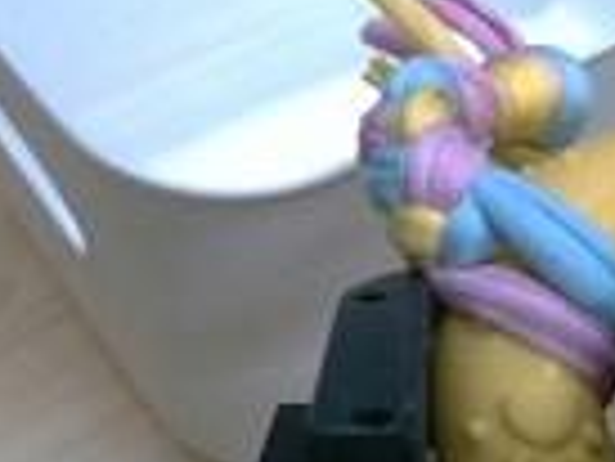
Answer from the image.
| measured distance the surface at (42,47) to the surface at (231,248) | 0.18 m. |
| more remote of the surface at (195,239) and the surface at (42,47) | The surface at (42,47). |
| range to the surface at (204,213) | 0.18 m. |
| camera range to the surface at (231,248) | 0.19 m. |
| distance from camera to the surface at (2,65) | 0.19 m. |
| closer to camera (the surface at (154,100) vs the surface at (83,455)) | The surface at (83,455). |
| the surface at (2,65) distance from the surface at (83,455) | 0.14 m. |
